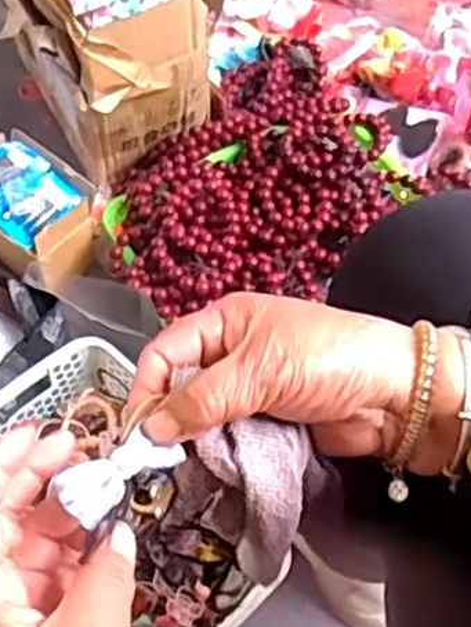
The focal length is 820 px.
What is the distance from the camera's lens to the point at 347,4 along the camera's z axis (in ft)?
3.960

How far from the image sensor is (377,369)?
1.093ft

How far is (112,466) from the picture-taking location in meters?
0.317

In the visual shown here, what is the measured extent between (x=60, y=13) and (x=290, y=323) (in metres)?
0.584

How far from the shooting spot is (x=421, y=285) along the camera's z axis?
1.465 ft

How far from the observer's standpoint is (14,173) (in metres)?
0.869

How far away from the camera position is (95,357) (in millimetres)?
805

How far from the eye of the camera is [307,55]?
105.4 centimetres

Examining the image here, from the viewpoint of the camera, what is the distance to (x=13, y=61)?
45.25 inches

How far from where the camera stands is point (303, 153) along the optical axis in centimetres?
90.1

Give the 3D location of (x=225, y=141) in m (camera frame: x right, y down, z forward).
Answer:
(-0.012, -0.198, 0.942)

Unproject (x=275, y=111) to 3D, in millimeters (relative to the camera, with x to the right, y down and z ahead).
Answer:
(46, -243, 987)

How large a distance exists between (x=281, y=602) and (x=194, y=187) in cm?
43.4

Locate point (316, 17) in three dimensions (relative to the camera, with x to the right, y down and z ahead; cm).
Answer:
(11.1, -41.0, 114.2)
